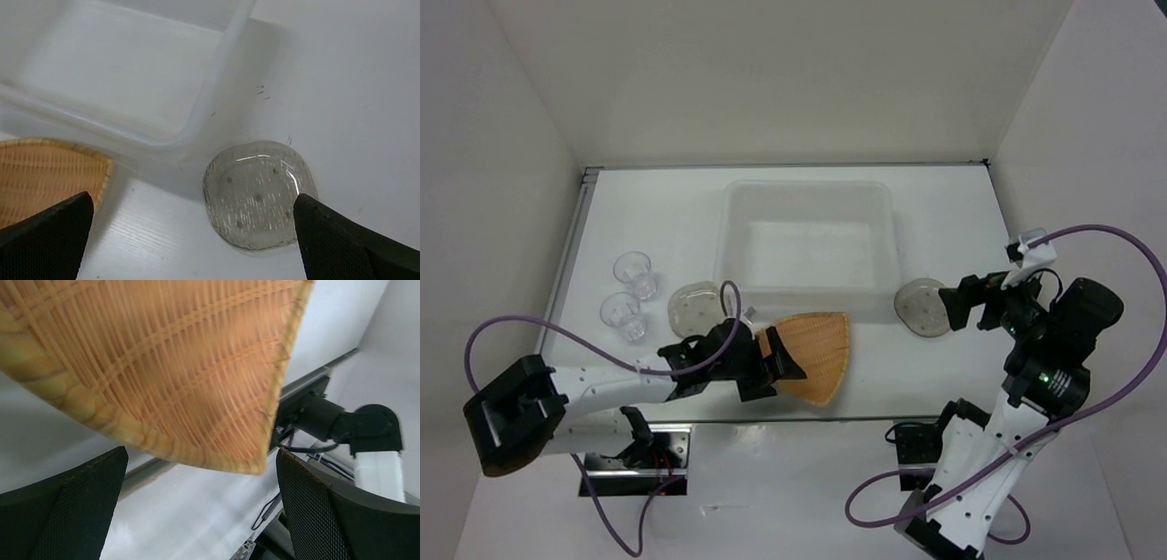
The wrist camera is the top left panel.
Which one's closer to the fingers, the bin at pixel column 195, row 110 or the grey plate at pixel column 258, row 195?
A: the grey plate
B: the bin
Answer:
B
